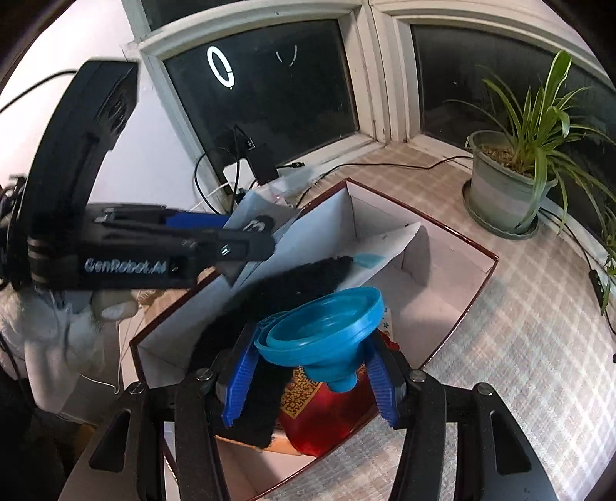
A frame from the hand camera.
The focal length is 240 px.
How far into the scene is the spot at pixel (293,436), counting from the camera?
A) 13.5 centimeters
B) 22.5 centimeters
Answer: A) 13.5 centimeters
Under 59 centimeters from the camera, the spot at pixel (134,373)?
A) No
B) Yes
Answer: B) Yes
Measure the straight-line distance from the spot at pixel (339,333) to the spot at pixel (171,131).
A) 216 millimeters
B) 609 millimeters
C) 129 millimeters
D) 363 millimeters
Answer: D) 363 millimeters
